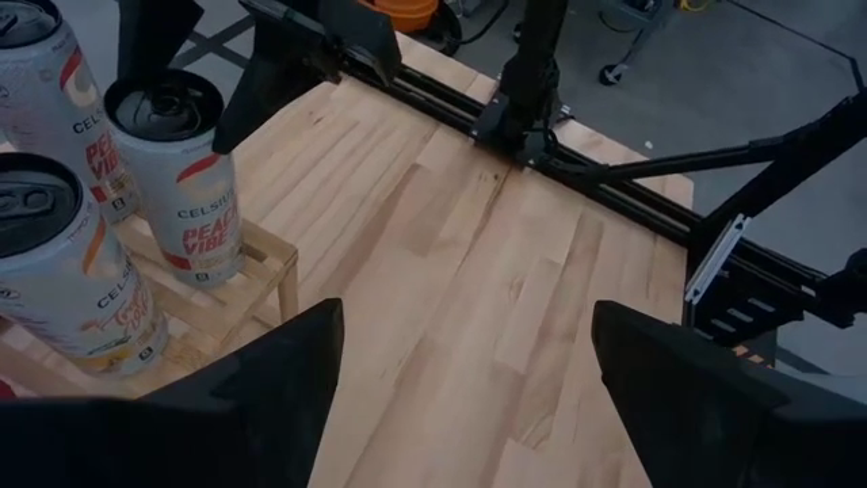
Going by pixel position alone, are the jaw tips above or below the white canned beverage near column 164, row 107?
below
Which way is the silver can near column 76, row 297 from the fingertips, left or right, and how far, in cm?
17.9 centimeters to the left
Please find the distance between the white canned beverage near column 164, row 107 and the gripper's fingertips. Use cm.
~21.5 centimeters
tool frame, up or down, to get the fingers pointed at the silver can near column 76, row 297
down
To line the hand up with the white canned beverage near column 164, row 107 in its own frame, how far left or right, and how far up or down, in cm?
15.3 centimeters to the left, then 4.7 centimeters up
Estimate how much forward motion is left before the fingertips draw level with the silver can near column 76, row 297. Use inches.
~3.4 inches
